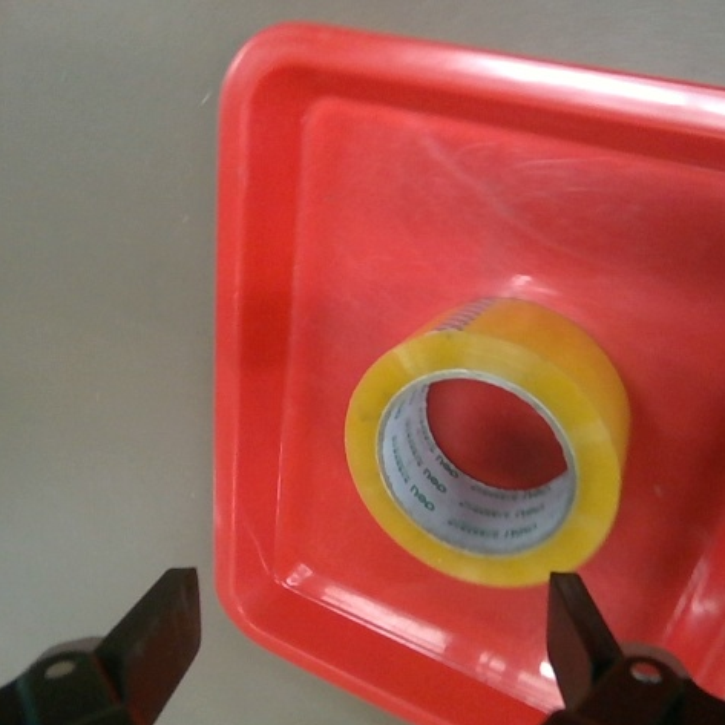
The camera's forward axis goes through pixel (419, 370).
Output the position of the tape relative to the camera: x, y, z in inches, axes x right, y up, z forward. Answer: [1.2, -2.8, 10.2]
